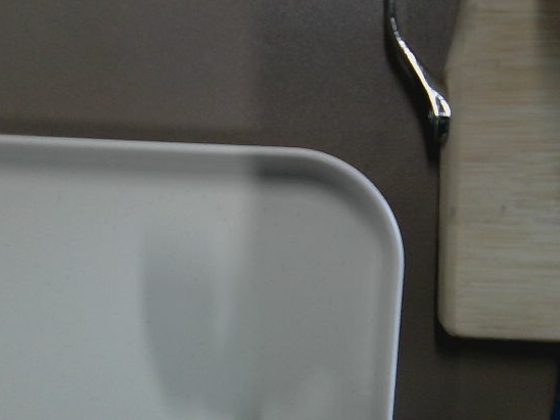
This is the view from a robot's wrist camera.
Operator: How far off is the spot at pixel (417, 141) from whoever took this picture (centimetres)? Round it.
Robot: 15 centimetres
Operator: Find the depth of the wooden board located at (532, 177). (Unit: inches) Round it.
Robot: 5 inches
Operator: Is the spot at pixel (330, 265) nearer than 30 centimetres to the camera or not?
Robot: yes
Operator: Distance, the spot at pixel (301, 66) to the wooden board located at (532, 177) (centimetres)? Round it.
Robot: 8 centimetres
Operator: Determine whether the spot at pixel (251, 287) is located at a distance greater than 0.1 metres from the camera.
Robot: yes
